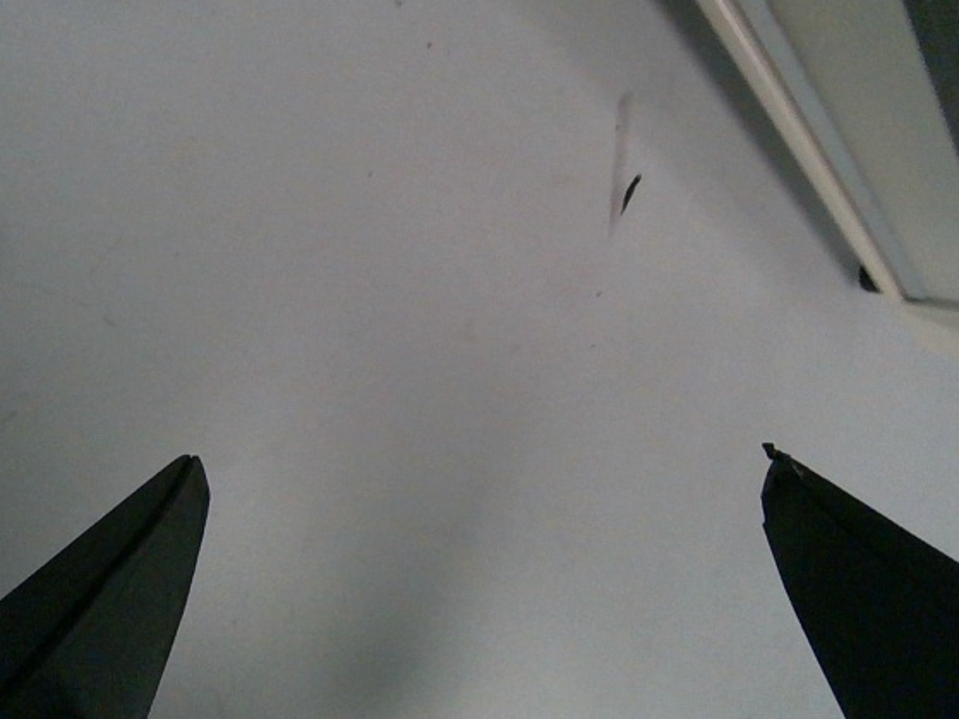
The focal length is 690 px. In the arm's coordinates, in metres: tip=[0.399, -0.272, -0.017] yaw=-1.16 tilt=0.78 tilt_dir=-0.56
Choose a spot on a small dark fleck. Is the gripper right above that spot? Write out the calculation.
Small dark fleck: at (628, 193)
Going straight down, the gripper lands at: (267, 386)
Error right in the image ≈ 0.119 m
Error up in the image ≈ 0.048 m
Image right, in the arm's axes = (cos(yaw), sin(yaw)) = (cos(-1.16), sin(-1.16)) = (0.399, -0.917)
Image up, in the arm's axes = (-sin(yaw), cos(yaw)) = (0.917, 0.399)
Move = error right × image right + error up × image up = 0.119 × (0.399, -0.917) + 0.048 × (0.917, 0.399) = (0.091, -0.090) m
Goal = tip + move = (0.399, -0.272) + (0.091, -0.090) = (0.490, -0.362) m
Length of the move = √(0.091² + (-0.090)²) = 0.128 m
Lined up (within 0.02 m)? 0.128 ≥ 0.02, so no
